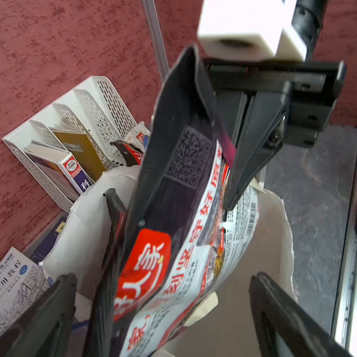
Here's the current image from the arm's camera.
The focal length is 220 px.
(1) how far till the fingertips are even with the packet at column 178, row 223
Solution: Estimated 0.5cm.
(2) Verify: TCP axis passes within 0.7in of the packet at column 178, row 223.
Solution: no
